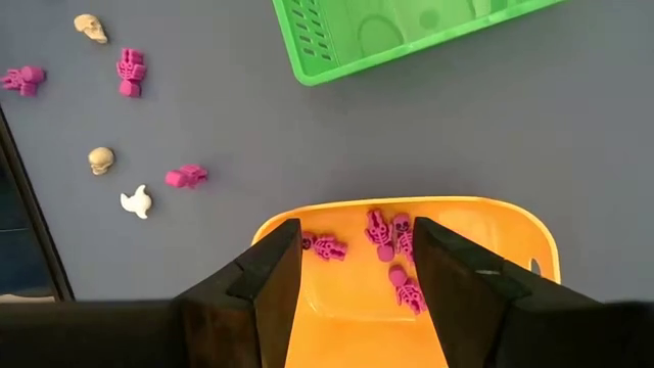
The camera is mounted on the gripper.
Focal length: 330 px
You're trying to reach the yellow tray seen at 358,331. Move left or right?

Right

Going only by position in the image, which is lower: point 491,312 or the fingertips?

Point 491,312

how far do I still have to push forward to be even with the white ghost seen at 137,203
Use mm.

~144 mm

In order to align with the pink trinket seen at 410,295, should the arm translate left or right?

Right

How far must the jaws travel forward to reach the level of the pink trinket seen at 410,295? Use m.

~0.082 m

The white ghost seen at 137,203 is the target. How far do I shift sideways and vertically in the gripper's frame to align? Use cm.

16.0 cm to the left; 5.2 cm down

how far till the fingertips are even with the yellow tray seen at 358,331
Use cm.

~8.2 cm

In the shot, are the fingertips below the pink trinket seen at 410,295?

No

